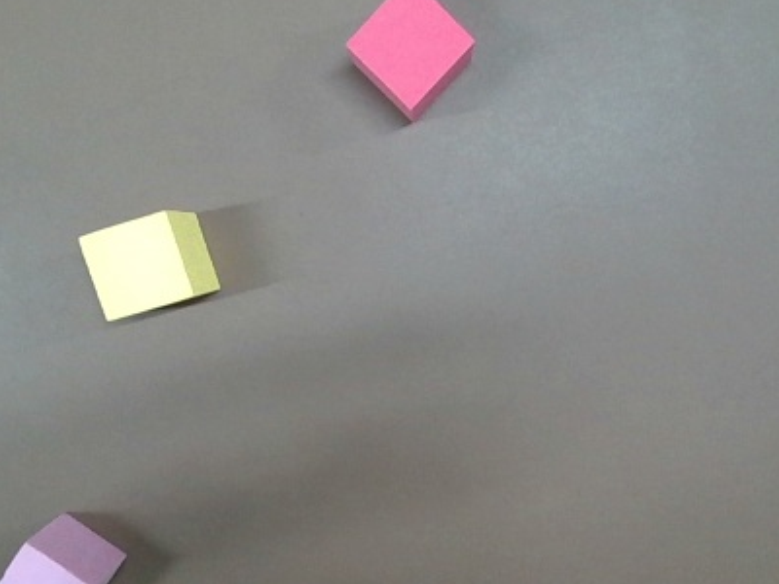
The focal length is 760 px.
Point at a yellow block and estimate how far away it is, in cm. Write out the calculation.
Pixel: (152, 265)
Edges: (92, 281), (208, 246)
Size in pixels = sqrt((208 - 92)^2 + (281 - 246)^2) = 121 px
Real size ≈ 8.1 cm
Depth = focal length * real size / size in pixels = 760 * 8.1 / 121 = 50.9 cm
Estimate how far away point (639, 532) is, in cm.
58.0
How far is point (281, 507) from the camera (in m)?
0.585
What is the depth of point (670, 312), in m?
0.553
